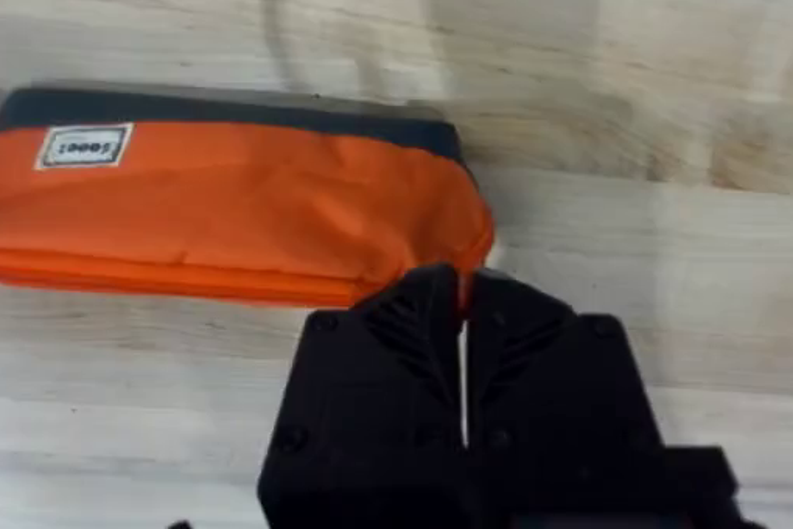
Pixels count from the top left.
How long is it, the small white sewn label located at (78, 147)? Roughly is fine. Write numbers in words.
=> Three centimetres.
